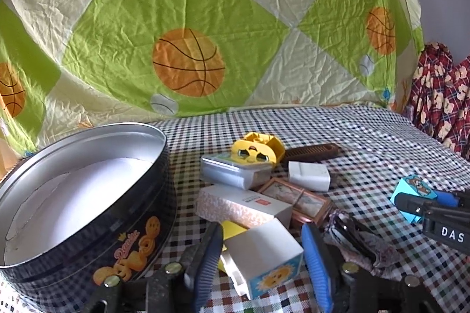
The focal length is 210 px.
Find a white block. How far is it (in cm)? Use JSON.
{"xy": [311, 176], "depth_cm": 23.6}
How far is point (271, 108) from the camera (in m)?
0.53
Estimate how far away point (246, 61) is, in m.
0.43
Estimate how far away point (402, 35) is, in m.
0.51
